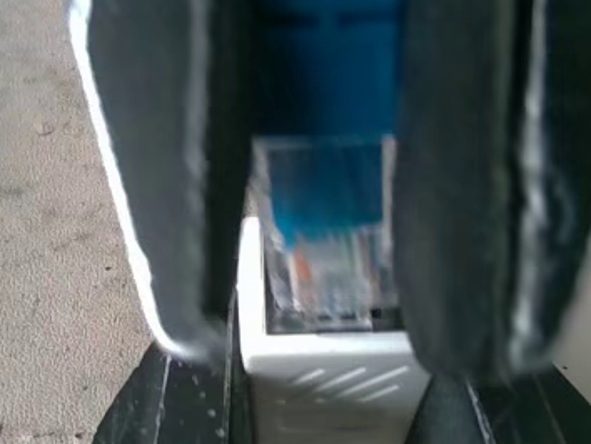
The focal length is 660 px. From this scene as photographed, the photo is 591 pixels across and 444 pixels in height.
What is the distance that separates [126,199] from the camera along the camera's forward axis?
0.175ft

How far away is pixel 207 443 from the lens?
0.207 ft

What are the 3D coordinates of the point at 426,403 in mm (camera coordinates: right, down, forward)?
(15, 22, 78)

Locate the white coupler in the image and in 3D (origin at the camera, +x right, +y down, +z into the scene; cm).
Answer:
(328, 399), at (0.4, 2.1, 7.7)

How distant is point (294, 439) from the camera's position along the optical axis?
8.5cm

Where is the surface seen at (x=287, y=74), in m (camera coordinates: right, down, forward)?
(-0.001, -0.012, 0.053)

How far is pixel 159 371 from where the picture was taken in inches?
2.94

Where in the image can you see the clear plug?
[328,242]

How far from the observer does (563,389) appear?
70 millimetres

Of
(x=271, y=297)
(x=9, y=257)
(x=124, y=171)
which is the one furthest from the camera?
(x=9, y=257)

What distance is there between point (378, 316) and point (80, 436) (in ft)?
0.143

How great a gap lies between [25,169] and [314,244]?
6.8cm

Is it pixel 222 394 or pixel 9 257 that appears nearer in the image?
pixel 222 394

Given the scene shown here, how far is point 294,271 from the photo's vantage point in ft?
0.215

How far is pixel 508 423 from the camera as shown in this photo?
6.6 cm

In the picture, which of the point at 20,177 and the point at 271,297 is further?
the point at 20,177

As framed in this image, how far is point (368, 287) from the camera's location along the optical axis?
66mm

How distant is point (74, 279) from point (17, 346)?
1.3 cm

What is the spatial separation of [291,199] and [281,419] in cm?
3.3
